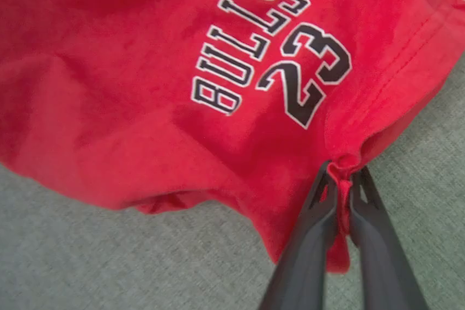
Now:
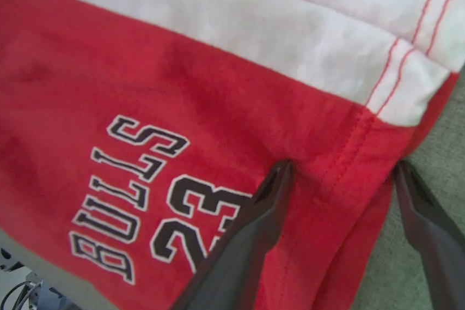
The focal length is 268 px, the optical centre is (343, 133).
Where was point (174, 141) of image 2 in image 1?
moved
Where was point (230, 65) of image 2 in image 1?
out of view
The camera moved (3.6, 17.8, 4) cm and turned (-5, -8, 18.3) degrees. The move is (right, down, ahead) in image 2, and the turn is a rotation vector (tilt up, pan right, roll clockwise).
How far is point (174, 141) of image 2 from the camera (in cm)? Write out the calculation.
In image 1: it moved, so can't triangulate
Depth by eye: about 9.7 cm
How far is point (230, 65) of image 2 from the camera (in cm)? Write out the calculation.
In image 1: out of view, so can't triangulate
Depth by eye: about 9.1 cm
